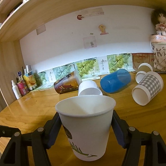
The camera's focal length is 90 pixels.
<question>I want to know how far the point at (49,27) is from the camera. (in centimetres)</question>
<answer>Roughly 47.3 cm</answer>
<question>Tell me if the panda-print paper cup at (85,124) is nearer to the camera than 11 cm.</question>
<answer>Yes</answer>
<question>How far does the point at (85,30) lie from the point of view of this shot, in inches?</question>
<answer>Roughly 17.8 in</answer>
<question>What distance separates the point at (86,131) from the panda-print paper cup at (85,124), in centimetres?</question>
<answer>Roughly 0.8 cm</answer>
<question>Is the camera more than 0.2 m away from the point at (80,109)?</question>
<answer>No</answer>
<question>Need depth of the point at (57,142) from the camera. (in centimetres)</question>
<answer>Roughly 14.1 cm</answer>
